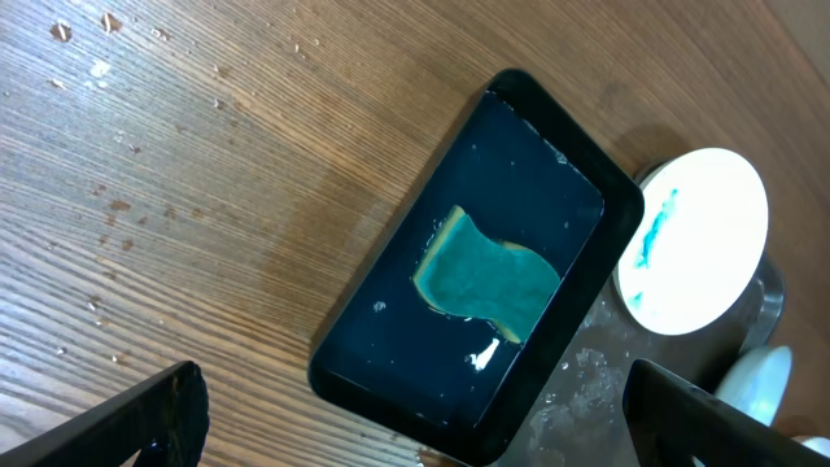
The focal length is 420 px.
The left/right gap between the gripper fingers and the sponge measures 5.4 cm to the right.
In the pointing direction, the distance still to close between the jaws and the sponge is 20.5 cm.
